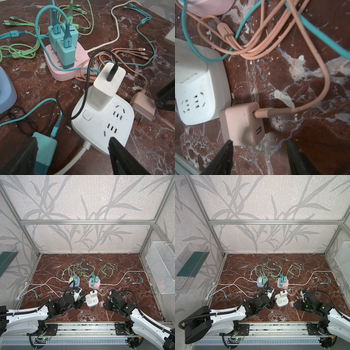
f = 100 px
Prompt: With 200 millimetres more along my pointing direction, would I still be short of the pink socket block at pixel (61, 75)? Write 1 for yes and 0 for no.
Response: 0

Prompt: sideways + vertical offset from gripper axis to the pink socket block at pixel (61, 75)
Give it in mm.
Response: Correction is 24 millimetres to the left and 13 millimetres up.

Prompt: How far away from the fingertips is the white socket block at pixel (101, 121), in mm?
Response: roughly 88 millimetres

